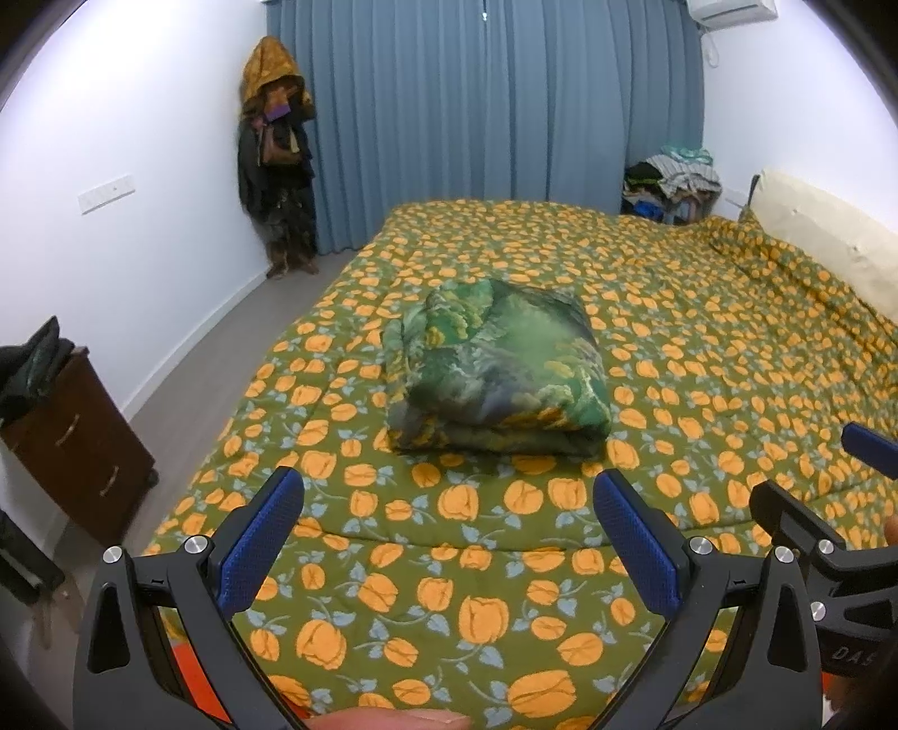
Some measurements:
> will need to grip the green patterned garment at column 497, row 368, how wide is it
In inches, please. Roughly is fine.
11
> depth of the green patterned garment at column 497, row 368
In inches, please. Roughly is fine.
13
